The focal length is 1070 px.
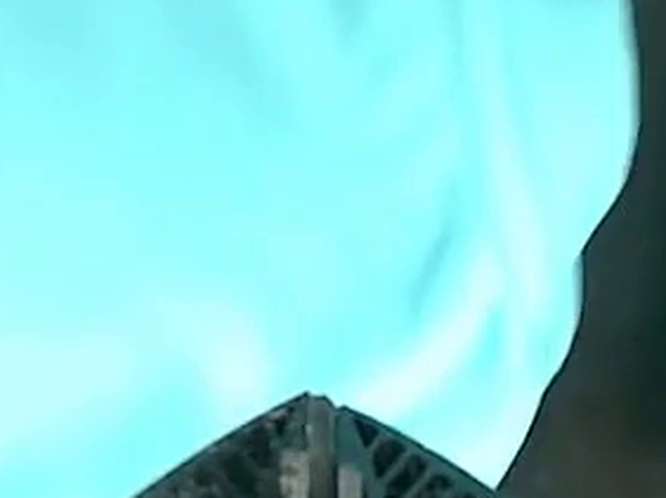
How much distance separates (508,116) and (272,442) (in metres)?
0.087

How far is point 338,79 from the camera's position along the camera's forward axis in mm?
188

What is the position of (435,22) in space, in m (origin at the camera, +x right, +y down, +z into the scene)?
(0.018, -0.039, 0.186)

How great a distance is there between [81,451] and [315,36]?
88 millimetres

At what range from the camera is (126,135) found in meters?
0.190

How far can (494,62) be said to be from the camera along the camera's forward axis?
0.609 ft

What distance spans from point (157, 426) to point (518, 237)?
0.075m

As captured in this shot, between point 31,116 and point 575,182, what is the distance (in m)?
0.097

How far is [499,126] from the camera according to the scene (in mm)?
187

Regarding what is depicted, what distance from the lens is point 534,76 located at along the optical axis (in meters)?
0.187

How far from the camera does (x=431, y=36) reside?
0.186 metres

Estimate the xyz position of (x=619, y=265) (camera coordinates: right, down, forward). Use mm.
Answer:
(52, 3, 193)

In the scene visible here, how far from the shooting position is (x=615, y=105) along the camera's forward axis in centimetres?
18.8

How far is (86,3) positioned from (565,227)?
93 millimetres

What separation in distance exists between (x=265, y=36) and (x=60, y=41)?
0.035 meters

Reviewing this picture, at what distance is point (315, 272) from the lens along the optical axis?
7.65 inches

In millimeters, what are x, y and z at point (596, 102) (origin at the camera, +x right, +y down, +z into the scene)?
(46, -26, 188)

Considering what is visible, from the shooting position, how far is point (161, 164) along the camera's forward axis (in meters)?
0.191
